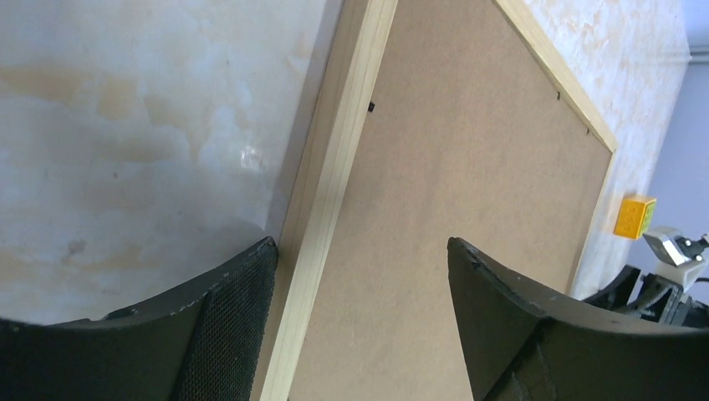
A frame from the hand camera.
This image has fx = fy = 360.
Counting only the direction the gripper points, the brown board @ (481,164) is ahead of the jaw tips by 4in.
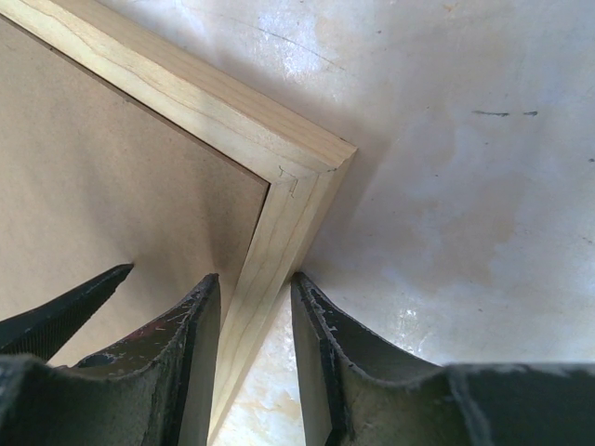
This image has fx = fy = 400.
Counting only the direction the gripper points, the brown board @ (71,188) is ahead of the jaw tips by 2in.
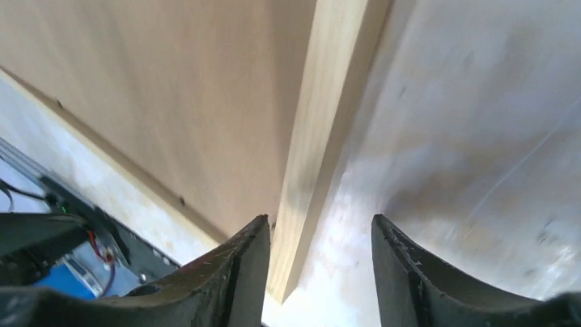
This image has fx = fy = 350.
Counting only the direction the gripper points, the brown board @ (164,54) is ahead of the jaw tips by 3in.
